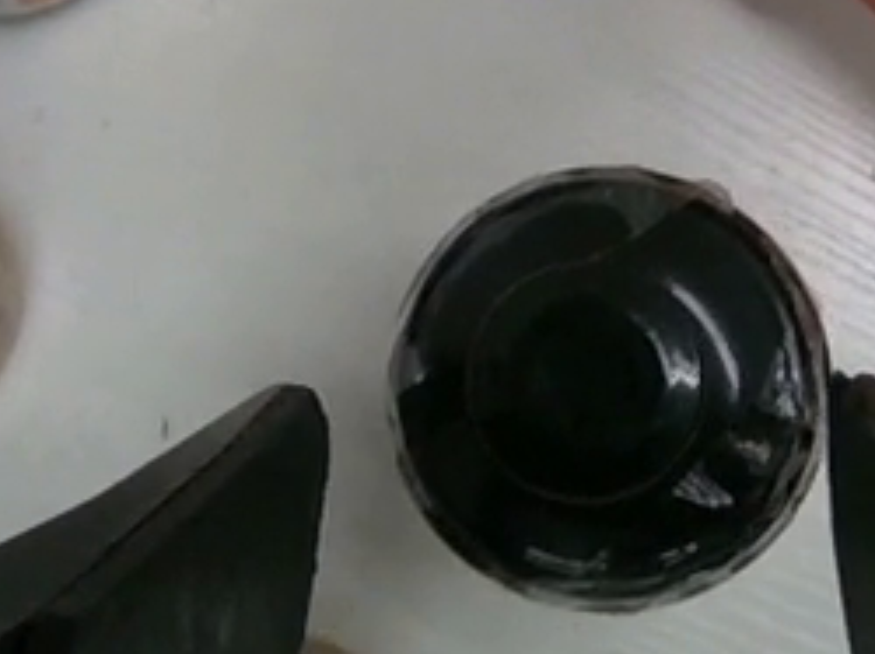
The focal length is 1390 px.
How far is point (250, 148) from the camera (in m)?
0.290
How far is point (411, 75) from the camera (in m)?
0.292
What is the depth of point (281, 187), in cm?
28.9
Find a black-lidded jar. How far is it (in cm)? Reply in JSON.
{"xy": [610, 344], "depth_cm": 15.6}
